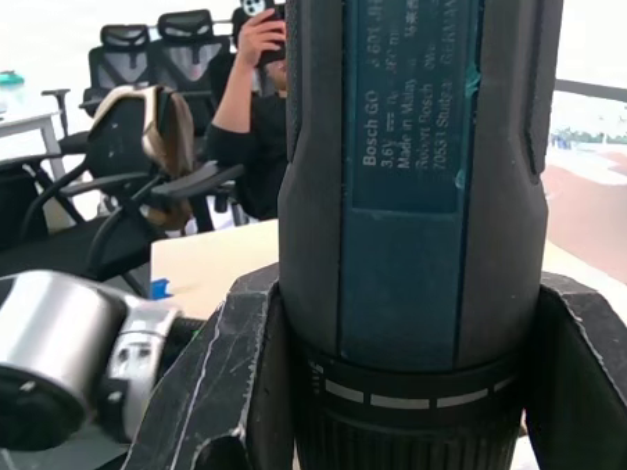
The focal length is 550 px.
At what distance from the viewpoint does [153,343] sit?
25.6cm

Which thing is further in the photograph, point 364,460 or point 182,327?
point 182,327

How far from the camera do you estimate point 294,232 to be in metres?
0.072

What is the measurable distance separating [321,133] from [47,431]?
0.219m

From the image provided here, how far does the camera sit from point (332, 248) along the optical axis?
0.068 meters

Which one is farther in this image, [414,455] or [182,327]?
[182,327]

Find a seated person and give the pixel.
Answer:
(246, 96)

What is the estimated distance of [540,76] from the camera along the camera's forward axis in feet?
0.200

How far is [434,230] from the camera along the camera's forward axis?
0.208 ft

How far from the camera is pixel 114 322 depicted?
0.854 ft

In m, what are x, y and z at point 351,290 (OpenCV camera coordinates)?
(0.005, 0.007, 0.068)

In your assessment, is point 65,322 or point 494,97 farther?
point 65,322

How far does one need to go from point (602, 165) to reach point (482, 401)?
2.531ft

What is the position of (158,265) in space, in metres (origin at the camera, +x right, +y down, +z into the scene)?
(-0.166, 0.033, 0.609)

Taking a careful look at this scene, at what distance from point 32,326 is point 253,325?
0.652 feet

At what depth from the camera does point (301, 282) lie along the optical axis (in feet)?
0.239

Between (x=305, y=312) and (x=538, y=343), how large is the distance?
3.4cm

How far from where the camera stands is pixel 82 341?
9.60 inches
